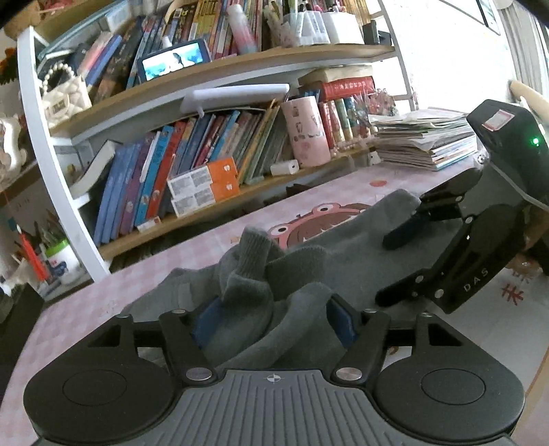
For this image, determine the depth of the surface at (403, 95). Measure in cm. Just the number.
62.0
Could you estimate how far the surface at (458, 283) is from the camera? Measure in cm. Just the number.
13.0
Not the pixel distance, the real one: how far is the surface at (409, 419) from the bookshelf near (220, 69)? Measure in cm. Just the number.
57.5
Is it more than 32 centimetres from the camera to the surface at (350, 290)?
Nope
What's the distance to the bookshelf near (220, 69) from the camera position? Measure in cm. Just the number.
44.0
